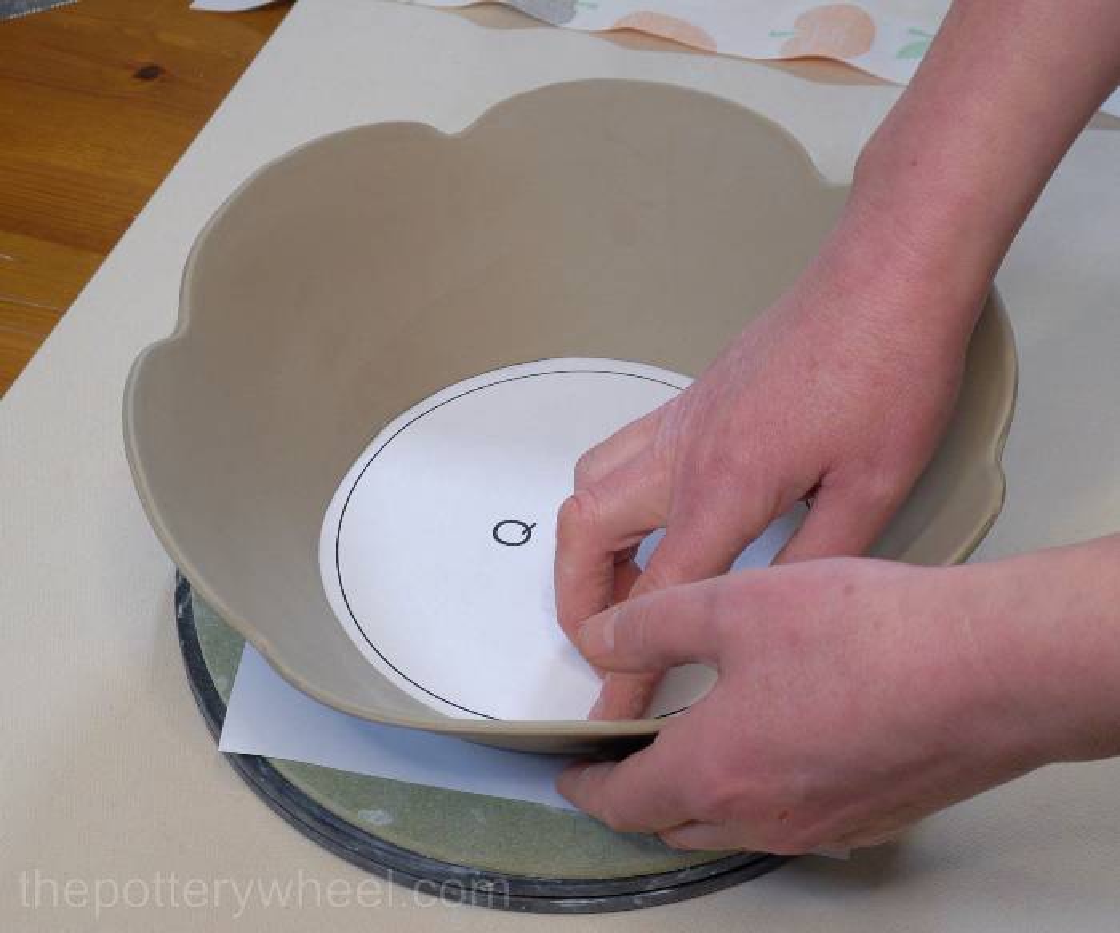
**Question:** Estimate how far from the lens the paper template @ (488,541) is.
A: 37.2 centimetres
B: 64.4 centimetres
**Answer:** B

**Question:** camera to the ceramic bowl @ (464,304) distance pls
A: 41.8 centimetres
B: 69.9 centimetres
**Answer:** B

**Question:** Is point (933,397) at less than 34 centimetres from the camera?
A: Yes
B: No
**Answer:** B

